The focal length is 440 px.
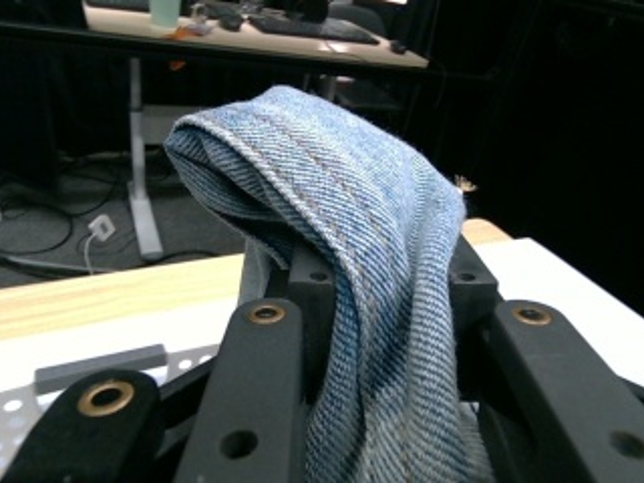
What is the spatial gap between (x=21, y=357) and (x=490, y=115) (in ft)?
4.489

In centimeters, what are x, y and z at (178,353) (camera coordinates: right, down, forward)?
(-10.3, 8.0, 31.9)

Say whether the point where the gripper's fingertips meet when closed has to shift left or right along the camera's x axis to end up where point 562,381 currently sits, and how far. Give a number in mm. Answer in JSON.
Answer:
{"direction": "right", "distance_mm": 17}

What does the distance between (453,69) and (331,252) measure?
147.3 centimetres

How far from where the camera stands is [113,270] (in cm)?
150.5

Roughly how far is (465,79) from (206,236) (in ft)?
3.593

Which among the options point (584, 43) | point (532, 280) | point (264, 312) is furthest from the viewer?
point (584, 43)

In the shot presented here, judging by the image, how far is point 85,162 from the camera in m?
2.047

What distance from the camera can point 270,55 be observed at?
117.6 cm

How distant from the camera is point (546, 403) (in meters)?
0.054

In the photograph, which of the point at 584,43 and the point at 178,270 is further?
the point at 584,43

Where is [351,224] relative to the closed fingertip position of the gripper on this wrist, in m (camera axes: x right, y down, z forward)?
(-0.009, -0.005, -0.024)

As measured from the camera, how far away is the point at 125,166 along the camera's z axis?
208.6 cm

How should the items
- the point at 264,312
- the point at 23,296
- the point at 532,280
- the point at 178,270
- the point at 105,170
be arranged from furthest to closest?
1. the point at 105,170
2. the point at 532,280
3. the point at 178,270
4. the point at 23,296
5. the point at 264,312

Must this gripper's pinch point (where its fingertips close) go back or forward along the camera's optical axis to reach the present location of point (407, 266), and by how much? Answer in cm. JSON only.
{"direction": "back", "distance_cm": 2.4}

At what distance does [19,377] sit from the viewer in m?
0.371

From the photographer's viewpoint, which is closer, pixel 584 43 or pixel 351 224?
pixel 351 224

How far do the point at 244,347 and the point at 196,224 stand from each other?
1790 mm

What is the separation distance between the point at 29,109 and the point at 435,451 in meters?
1.697

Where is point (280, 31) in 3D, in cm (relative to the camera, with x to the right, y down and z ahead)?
(-12.2, -63.0, 131.1)

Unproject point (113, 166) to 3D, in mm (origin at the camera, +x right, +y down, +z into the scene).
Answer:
(-961, -349, 2060)

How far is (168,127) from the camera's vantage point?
5.529 ft

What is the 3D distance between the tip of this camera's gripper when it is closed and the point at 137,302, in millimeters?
438

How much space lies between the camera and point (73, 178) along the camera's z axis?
191.9 cm

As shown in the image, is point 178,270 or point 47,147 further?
point 47,147

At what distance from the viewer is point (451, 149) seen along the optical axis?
5.061 ft

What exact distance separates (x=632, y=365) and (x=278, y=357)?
600 mm
